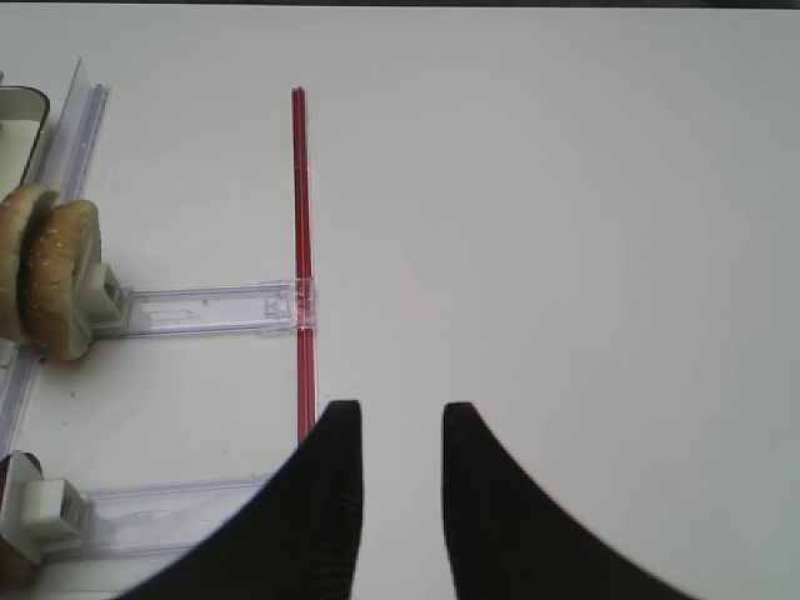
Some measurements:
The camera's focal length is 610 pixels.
The Euclidean distance from the gripper fingertips to the red strip @ (301,225) is 34.3 centimetres.
